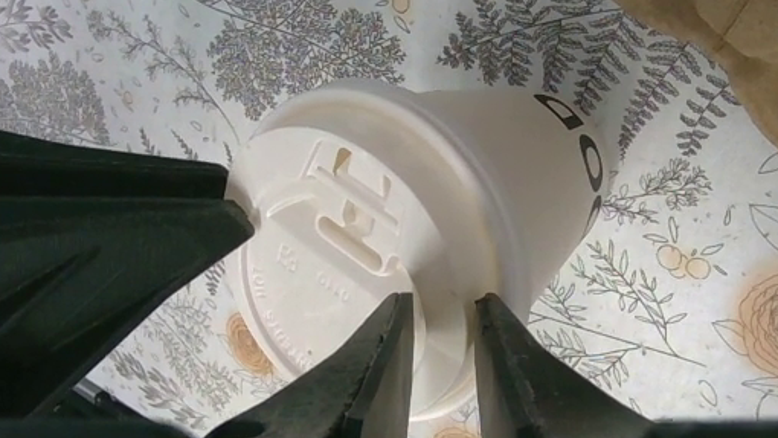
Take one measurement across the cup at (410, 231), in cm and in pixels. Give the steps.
True size ≈ 7.7 cm
Opposite edges: (261, 126), (528, 313)
Size in the image = √((528 − 261)² + (313 − 126)²) = 326 px
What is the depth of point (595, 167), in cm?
22.8
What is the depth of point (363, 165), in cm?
14.4
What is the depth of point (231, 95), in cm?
33.5
